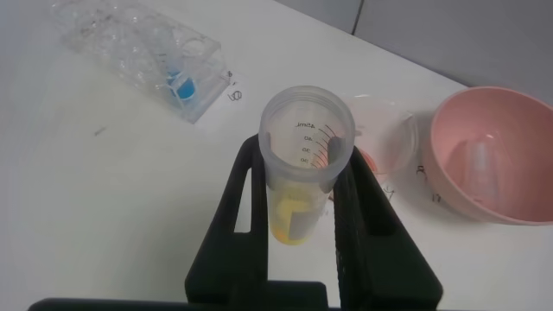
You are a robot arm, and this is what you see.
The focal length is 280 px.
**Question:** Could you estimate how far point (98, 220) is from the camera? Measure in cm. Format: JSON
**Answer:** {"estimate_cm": 32.0}

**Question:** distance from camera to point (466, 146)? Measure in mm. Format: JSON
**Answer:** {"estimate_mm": 338}

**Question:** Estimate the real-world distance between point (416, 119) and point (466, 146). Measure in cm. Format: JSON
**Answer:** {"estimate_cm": 6.6}

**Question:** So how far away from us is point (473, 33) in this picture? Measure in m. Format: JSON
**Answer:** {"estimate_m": 0.334}

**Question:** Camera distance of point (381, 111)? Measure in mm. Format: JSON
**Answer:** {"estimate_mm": 377}

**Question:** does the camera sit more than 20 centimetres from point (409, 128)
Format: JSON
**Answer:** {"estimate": true}

